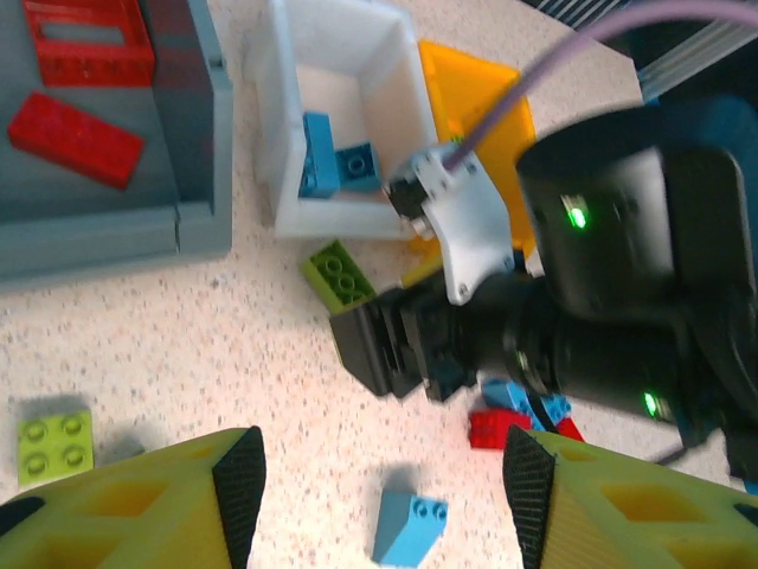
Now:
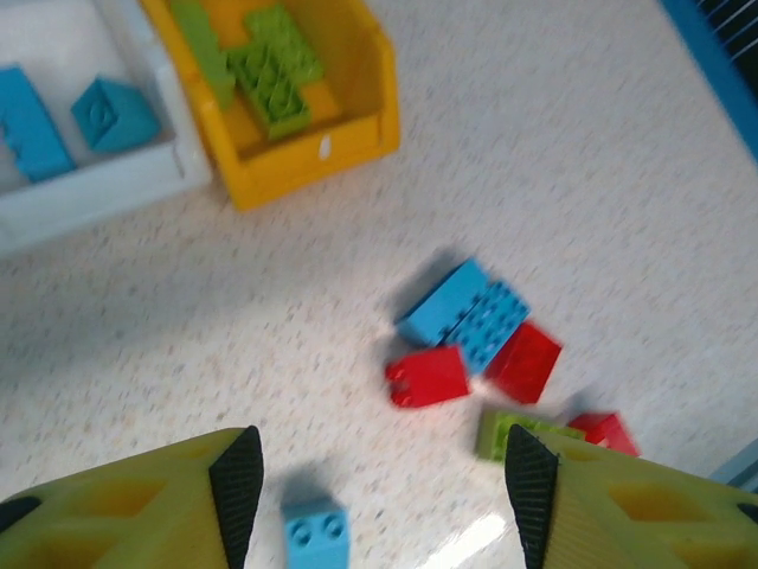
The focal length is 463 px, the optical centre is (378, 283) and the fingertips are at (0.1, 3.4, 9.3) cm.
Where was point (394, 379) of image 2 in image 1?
[474, 425]
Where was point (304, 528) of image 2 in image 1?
[422, 505]
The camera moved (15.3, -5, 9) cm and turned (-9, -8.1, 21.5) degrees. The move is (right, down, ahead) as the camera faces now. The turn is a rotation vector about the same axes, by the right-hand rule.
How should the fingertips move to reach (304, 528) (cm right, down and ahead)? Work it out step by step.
Same point in image 1: (422, 505)
Lens distortion: small
Without the rotation = (422, 505) rotated by (9, 8.1, -21.5) degrees = (548, 386)
Parallax in x = 548 − 304 = 244 px
Pixels from centre = 548 − 378 = 170 px
Depth = (focal length × move right − pixels from centre × move ahead) / parallax = (463 × 15.3 − 170 × 9) / 244 = (7083.9 − 1530) / 244 = 5553.9 / 244 = 22.8 cm
Right of the camera = (x − centre x) × depth / focal length = (304 − 378) × 22.8 / 463 = -3.6 cm
Down from the camera = (y − centre y) × depth / focal length = (528 − 283) × 22.8 / 463 = 12.1 cm
Offset = (right, down, depth) − fingertips = (-3.6, 12.1, 22.8) − (0.1, 3.4, 9.3) = (-3.7, 8.7, 13.5) cm
Between the fingers? no
